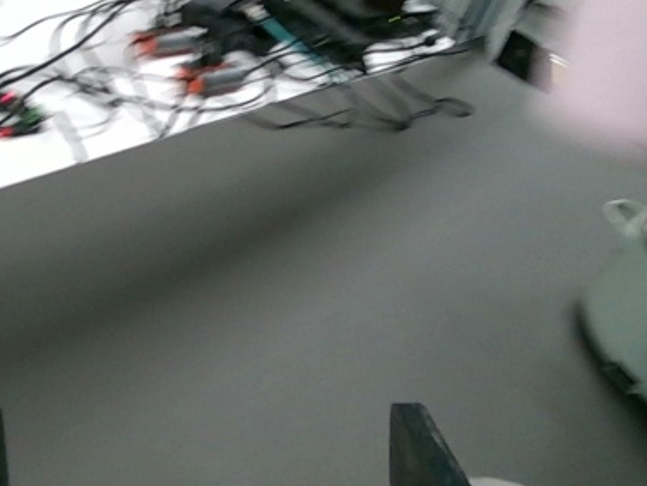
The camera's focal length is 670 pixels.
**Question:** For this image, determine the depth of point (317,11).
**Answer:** ~45.4 in

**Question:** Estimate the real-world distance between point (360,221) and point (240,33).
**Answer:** ~15.7 in

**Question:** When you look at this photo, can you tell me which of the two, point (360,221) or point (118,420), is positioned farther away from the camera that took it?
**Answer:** point (360,221)

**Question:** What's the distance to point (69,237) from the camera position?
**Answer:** ~24.4 in

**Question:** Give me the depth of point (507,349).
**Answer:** ~28.3 in

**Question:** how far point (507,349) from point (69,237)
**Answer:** ~18.0 in

